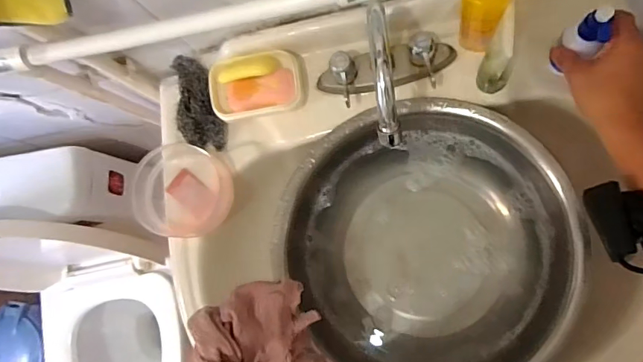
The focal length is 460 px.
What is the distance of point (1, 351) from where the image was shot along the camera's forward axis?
4.229 feet

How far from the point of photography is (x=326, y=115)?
0.641m

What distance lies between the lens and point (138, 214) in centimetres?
64.1

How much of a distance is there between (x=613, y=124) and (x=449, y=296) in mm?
310

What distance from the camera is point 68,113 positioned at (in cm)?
82.7

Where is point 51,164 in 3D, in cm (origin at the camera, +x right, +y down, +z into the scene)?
(-45.7, -2.6, 82.9)

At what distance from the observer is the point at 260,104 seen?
0.611 m

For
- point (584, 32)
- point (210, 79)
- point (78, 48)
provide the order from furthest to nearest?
point (210, 79)
point (78, 48)
point (584, 32)

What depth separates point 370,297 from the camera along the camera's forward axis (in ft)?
2.154

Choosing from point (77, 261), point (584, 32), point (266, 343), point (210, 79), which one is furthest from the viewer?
point (77, 261)

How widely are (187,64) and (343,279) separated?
35.8cm

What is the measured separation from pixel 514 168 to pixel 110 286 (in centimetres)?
94.7

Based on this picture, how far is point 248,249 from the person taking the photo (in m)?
0.704

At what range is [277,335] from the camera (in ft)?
1.328

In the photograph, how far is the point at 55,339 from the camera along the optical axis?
3.662ft

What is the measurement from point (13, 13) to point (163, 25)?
0.144m

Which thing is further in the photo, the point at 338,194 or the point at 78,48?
the point at 338,194

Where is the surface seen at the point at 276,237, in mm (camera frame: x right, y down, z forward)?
(-58, 75, 604)

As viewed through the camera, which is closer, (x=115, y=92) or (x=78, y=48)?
(x=78, y=48)

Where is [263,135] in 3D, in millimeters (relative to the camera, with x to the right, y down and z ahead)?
(-78, -61, 648)

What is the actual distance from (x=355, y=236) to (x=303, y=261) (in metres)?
0.086

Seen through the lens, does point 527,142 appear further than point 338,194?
No

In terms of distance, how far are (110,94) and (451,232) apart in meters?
0.526
